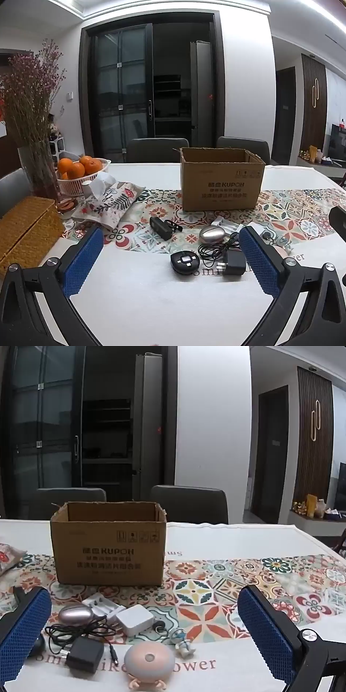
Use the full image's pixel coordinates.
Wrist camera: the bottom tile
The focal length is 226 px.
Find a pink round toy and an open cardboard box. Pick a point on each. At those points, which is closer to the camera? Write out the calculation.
Pink round toy: at (149, 662), depth ≈ 25.6 cm
Open cardboard box: at (108, 545), depth ≈ 43.3 cm
Comparison: 25.6 < 43.3
Closer: pink round toy
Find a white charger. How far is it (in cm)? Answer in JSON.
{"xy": [136, 618], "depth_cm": 35.3}
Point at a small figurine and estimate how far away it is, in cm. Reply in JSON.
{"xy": [182, 642], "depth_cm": 30.6}
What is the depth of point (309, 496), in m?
2.185
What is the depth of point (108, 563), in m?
0.447
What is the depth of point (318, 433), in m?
2.091
